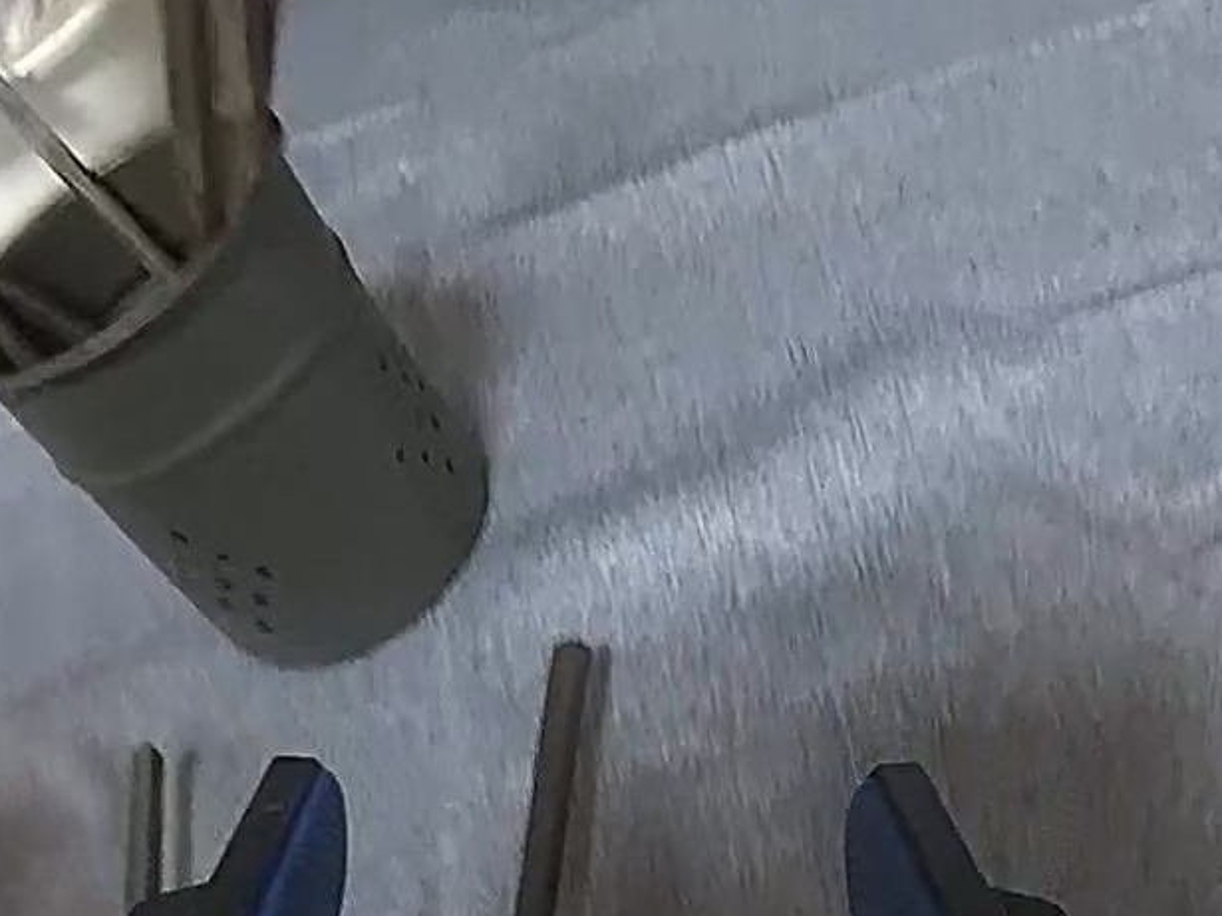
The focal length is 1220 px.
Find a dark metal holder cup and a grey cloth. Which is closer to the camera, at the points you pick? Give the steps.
Dark metal holder cup: pixel (249, 418), depth ≈ 21.8 cm
Grey cloth: pixel (1155, 310), depth ≈ 24.2 cm
Compare the depths: 21.8 < 24.2
Closer: dark metal holder cup
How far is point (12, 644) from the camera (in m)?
0.31
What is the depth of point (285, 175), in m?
0.22
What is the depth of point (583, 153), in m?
0.36
